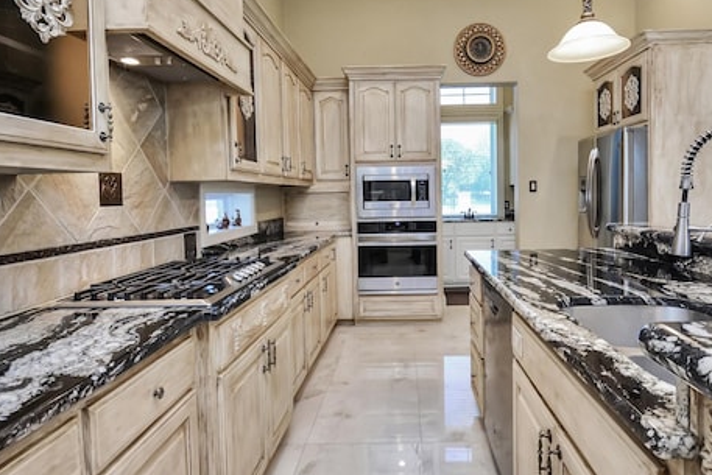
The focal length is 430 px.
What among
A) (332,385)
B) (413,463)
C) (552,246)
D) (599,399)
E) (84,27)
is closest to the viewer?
(599,399)

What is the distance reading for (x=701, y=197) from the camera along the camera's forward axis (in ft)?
9.99

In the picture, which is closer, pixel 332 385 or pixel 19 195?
pixel 19 195

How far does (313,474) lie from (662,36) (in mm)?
3695

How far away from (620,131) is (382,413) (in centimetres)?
282

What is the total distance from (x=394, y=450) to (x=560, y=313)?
1.34 metres

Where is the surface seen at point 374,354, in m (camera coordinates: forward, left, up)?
(3.49, -0.16, -0.92)

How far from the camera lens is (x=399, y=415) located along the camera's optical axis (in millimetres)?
2539

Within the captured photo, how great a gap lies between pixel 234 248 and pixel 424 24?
3120mm

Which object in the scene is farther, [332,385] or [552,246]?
[552,246]

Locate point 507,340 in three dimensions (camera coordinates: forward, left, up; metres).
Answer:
(1.64, -0.59, -0.39)

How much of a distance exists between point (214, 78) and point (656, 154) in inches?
124

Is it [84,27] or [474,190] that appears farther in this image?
[474,190]

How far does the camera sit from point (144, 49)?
1.51 meters

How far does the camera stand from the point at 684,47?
293cm

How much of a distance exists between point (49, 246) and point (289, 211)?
2.89 meters

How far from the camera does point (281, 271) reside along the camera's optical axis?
2177 mm

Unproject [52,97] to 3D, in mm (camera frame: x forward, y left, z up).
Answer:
(1145, 770, 362)

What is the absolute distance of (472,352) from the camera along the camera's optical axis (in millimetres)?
2548

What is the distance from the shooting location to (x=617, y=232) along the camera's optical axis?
2.29 m

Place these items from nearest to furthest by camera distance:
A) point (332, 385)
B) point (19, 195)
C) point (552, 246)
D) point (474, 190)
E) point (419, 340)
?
point (19, 195) → point (332, 385) → point (419, 340) → point (552, 246) → point (474, 190)

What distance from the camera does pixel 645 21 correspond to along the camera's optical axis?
3.94m

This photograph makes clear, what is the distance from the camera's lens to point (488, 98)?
240 inches
